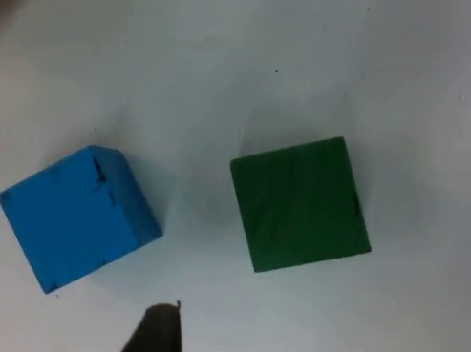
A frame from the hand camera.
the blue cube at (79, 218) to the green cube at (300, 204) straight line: 0.09 m.
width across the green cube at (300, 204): 0.05 m.
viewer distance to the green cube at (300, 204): 0.24 m.
